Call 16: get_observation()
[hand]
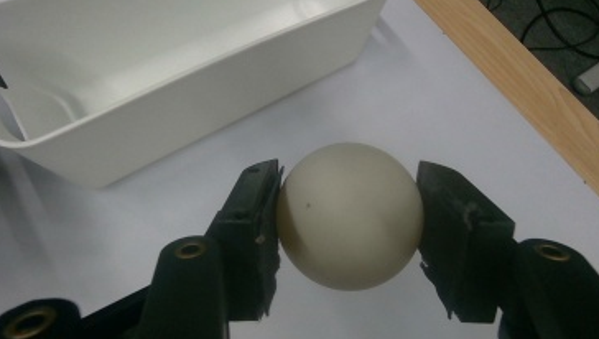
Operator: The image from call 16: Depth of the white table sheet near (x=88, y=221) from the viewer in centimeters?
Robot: approximately 26.7 cm
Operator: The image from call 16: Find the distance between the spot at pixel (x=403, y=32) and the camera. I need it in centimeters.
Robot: approximately 36.6 cm
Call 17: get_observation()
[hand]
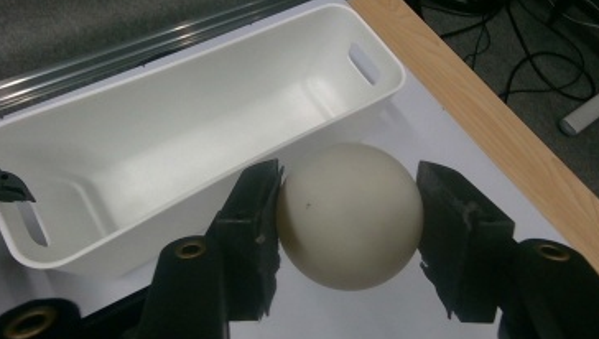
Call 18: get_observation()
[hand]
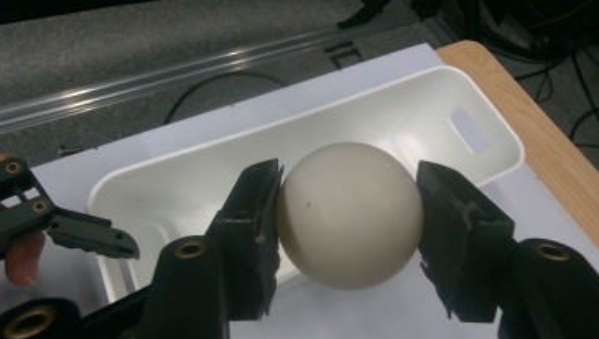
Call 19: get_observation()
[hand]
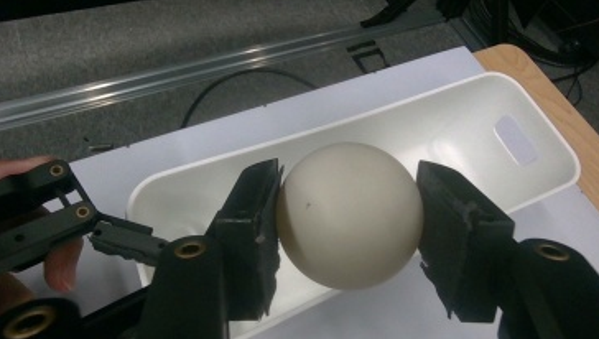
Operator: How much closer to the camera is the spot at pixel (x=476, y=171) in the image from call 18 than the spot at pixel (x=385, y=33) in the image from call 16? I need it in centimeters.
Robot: 7.3 cm
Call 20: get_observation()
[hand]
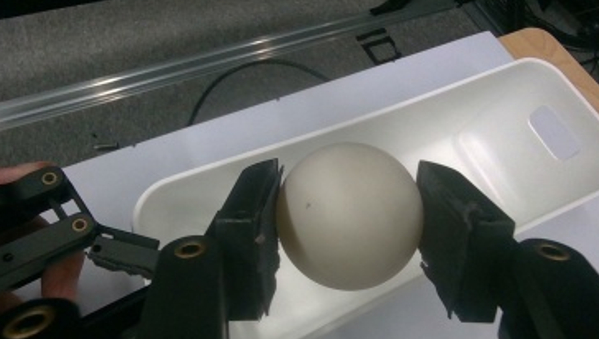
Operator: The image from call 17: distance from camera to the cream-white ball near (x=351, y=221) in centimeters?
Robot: approximately 7.9 cm
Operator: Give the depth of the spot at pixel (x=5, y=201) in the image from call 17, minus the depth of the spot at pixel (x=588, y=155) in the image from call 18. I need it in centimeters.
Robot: -97.7 cm
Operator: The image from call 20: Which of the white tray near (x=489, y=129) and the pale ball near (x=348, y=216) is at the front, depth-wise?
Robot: the pale ball
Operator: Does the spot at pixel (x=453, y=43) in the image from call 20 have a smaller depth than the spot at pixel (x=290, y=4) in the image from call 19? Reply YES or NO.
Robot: YES
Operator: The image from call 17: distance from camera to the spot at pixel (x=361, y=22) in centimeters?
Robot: approximately 29.3 cm
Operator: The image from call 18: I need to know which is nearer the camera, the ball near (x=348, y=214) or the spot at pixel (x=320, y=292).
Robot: the ball near (x=348, y=214)
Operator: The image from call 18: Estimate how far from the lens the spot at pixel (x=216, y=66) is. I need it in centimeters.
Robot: approximately 123.7 cm
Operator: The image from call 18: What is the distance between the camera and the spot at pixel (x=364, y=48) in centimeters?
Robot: approximately 134.5 cm
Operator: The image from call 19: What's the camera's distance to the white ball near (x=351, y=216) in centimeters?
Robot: approximately 7.9 cm
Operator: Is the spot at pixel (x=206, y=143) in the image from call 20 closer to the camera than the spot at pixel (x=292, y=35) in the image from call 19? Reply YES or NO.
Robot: YES
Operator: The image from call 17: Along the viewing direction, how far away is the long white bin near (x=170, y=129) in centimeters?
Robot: approximately 31.2 cm
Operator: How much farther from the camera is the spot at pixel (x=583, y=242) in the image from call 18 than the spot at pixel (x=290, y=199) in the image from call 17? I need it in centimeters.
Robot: 24.2 cm
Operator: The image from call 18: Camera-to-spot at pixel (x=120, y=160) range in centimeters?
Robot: approximately 31.8 cm
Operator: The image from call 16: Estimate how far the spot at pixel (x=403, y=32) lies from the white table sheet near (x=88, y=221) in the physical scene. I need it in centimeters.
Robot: approximately 33.5 cm
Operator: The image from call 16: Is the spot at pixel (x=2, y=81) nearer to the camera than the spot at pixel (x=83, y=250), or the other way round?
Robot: the spot at pixel (x=2, y=81)
